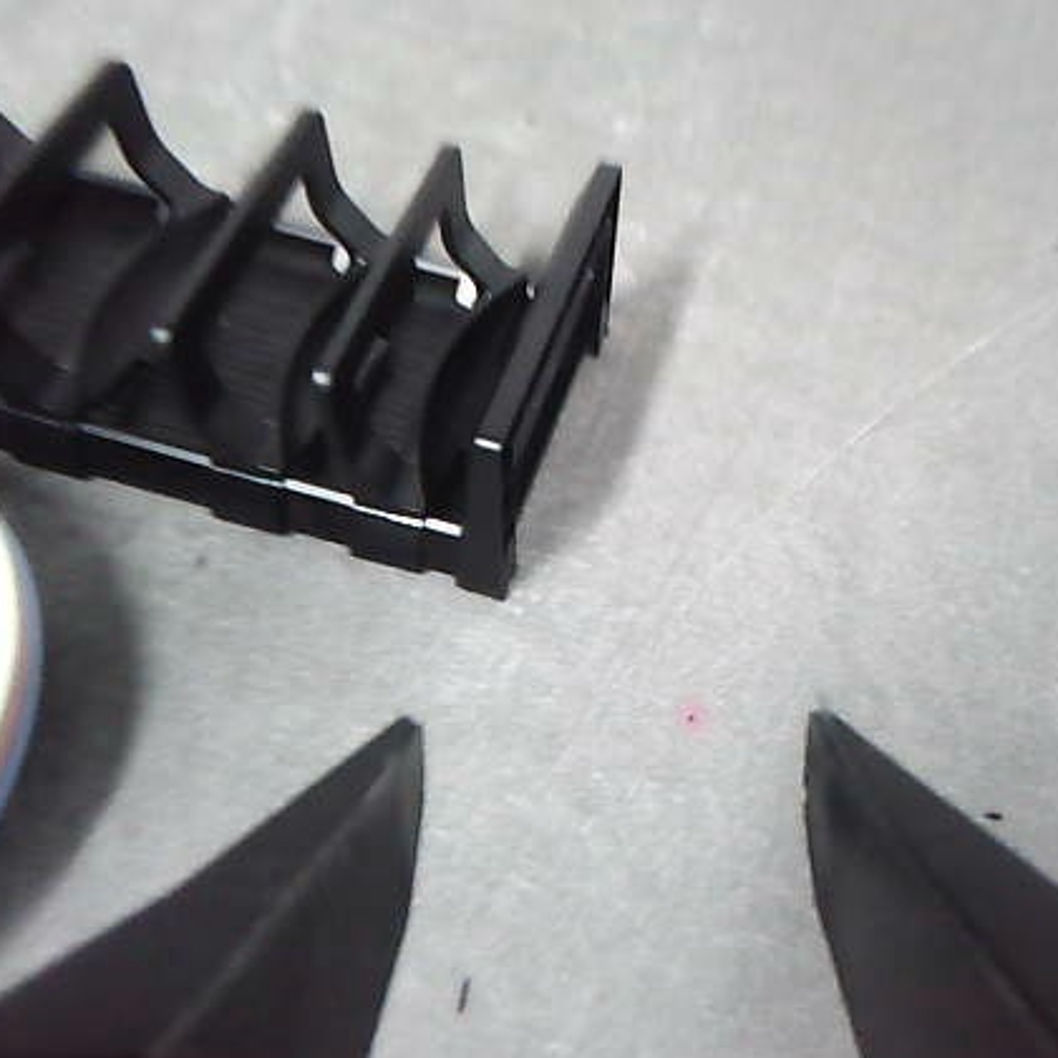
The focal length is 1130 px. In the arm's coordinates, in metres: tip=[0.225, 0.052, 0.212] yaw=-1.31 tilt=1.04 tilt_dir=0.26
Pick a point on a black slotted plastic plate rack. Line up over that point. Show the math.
Black slotted plastic plate rack: pixel (268, 346)
Spot straight below the gripper: below the picture
Offset right in the picture ≈ -0.120 m
Offset up in the picture ≈ 0.230 m
Picture right, in the arm's axes = (cos(yaw), sin(yaw)) = (cos(-1.31), sin(-1.31)) = (0.258, -0.966)
Picture up, in the arm's axes = (-sin(yaw), cos(yaw)) = (0.966, 0.258)
Move = offset right · picture right + offset up · picture up = -0.120 · (0.258, -0.966) + 0.230 · (0.966, 0.258) = (0.191, 0.175) m
New position = tip + move = (0.225, 0.052) + (0.191, 0.175) = (0.416, 0.227) m
Distance to move = √(0.191² + 0.175²) = 0.259 m
Lined up before moving (within 0.02 m)? 0.259 ≥ 0.02, so no
